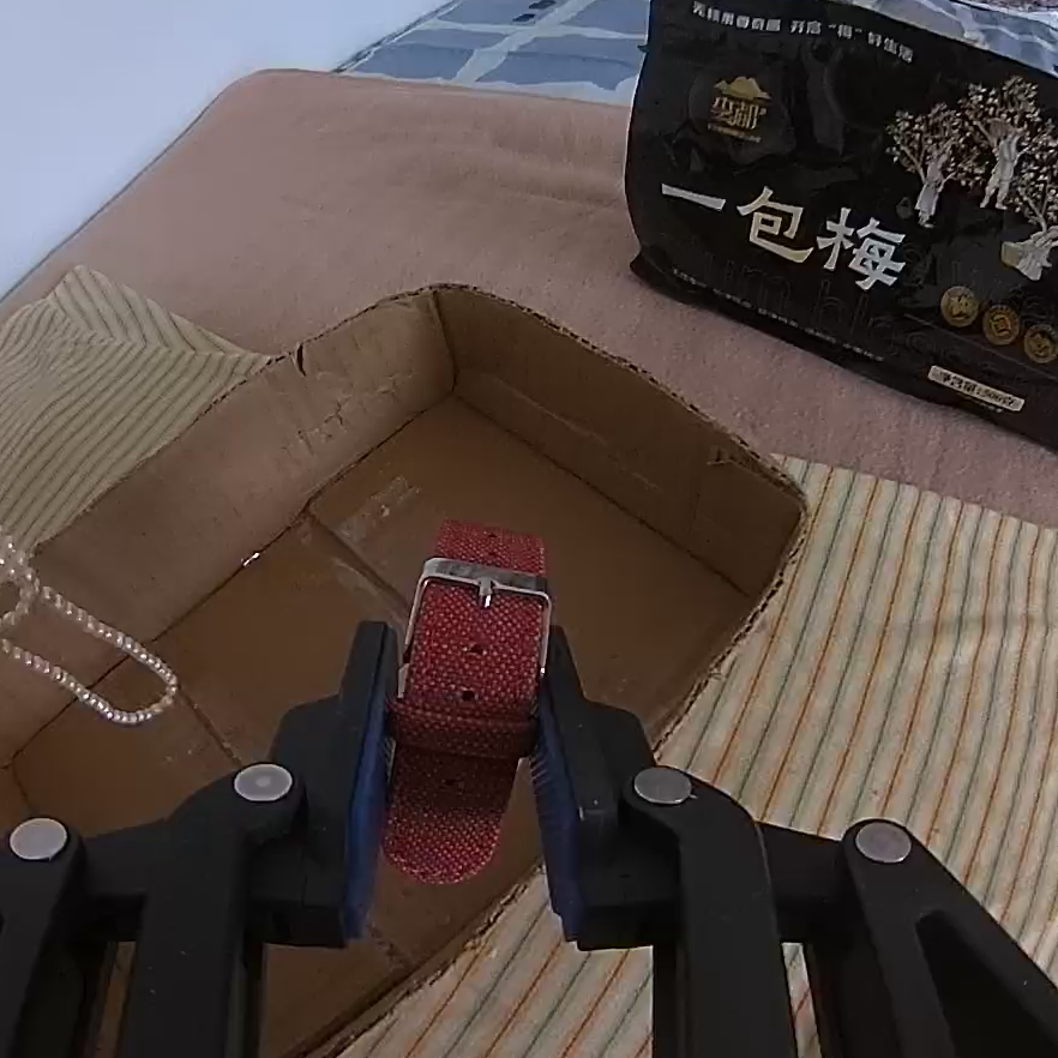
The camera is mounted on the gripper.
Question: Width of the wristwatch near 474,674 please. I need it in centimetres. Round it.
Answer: It's about 2 cm across.

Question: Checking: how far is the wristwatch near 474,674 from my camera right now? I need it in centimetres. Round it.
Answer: That's 10 cm.

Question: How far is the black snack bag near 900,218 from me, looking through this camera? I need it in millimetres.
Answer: Depth: 249 mm.

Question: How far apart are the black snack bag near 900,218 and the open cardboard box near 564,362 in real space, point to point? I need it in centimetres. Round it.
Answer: Roughly 16 cm in a straight line.

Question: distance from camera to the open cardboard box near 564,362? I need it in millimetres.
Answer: Around 245 mm.

